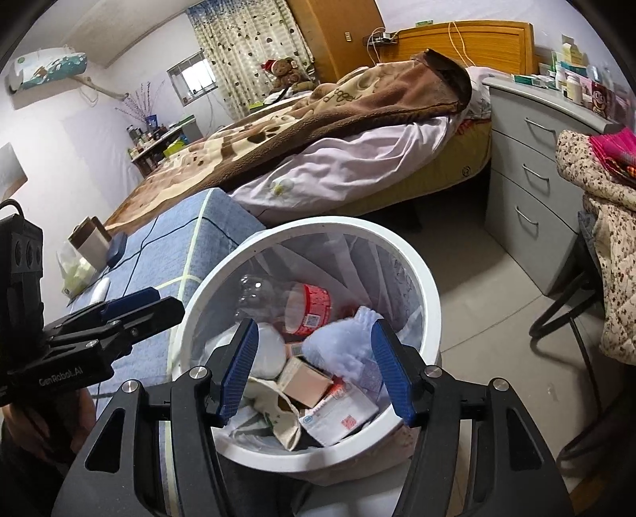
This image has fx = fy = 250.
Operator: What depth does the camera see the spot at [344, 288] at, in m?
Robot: About 0.316 m from the camera.
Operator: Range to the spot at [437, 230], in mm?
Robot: Roughly 866 mm.
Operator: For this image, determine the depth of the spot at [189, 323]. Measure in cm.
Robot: Roughly 22.8 cm from the viewpoint.
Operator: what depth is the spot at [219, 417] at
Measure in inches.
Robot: I'd estimate 2.5 in.
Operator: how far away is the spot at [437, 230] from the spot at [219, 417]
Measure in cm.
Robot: Best guess: 97.6 cm.
